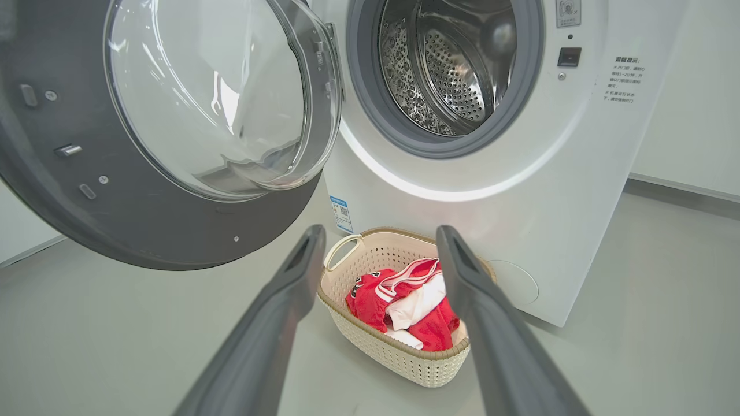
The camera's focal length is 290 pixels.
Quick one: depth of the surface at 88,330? 26.1 inches.
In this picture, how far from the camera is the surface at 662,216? 29.7 inches.
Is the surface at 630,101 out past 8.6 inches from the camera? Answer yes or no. Yes.
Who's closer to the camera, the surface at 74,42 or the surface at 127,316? The surface at 74,42.
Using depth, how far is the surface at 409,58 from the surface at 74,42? 24.3 inches.
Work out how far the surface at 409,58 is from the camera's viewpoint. 26.1 inches.
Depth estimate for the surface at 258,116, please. 14.0 inches.
